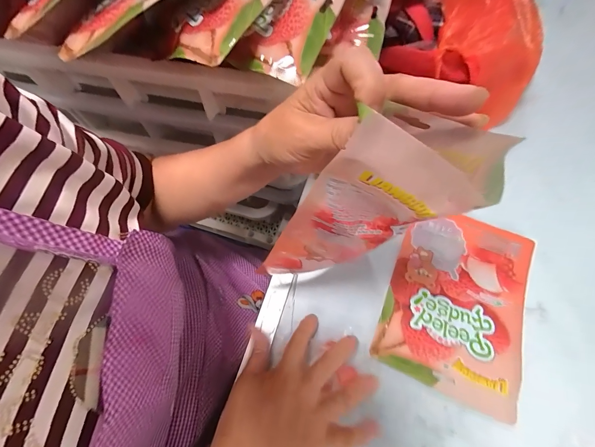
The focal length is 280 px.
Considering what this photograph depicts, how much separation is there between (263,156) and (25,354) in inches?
7.75

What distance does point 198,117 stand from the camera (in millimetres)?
357

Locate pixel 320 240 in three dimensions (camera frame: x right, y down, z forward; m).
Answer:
(0.019, 0.014, 0.232)

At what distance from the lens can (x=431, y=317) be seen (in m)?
0.327

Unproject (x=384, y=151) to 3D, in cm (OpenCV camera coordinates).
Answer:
(4.4, -3.7, 14.4)

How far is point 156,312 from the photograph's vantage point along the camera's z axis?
22.1 cm

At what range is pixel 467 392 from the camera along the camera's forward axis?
0.960 ft

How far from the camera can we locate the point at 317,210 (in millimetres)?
194

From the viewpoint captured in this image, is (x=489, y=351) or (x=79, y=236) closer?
(x=79, y=236)

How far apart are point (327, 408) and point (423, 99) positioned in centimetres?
25.6

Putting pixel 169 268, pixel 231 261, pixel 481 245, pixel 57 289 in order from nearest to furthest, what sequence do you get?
pixel 57 289, pixel 169 268, pixel 481 245, pixel 231 261

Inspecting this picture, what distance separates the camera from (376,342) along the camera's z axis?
1.019ft

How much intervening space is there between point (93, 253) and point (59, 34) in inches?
9.70

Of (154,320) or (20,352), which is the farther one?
(154,320)

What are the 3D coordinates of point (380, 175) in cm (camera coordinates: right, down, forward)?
(4.7, -2.7, 15.8)

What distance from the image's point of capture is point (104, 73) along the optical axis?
29.5 centimetres

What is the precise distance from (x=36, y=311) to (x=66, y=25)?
0.900 feet

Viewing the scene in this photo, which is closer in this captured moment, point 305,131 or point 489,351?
point 305,131

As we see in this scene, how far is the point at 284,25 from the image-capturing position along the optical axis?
25.0 cm

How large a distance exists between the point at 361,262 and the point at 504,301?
0.583 feet

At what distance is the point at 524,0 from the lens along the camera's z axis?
0.417 m

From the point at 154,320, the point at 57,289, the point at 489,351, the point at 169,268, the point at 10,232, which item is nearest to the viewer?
the point at 10,232

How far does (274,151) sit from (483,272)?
315 mm
